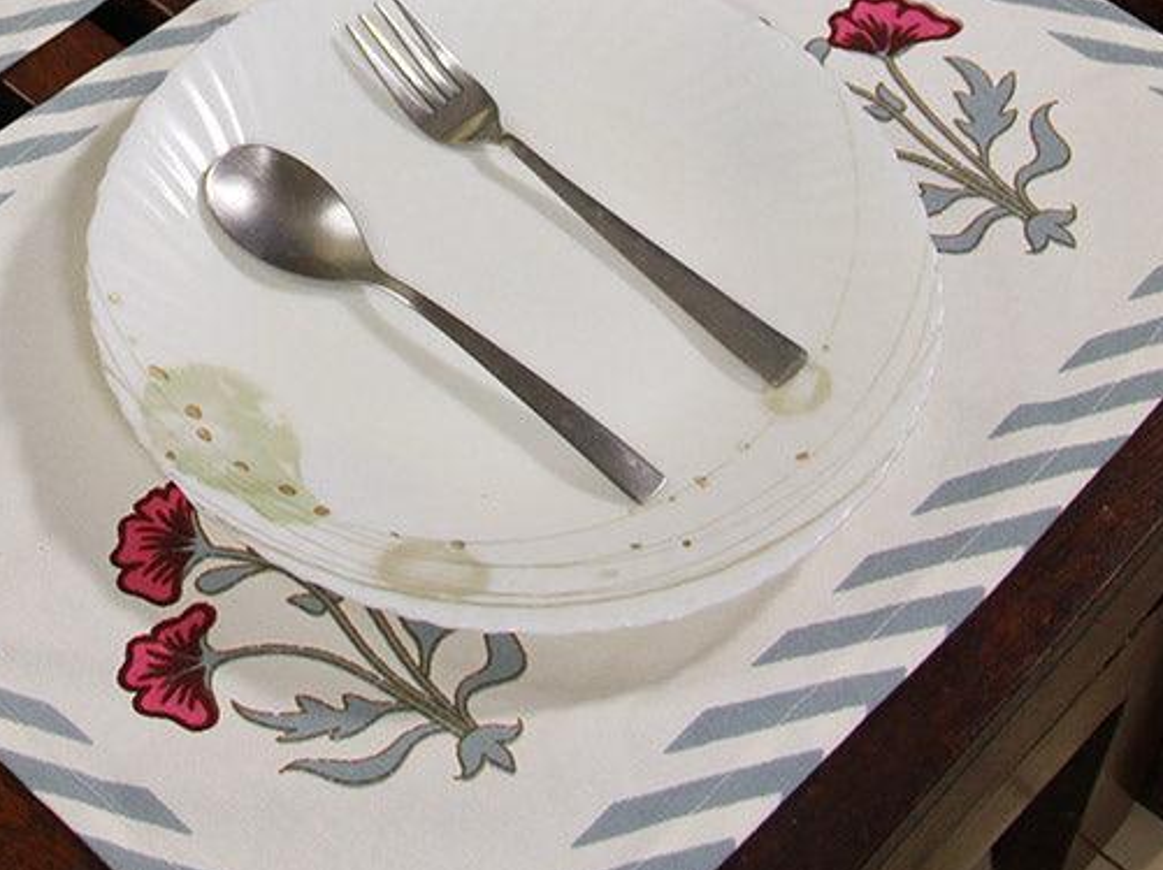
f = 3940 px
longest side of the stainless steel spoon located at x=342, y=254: 0.2 metres.
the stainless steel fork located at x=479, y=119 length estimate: 0.2 metres.
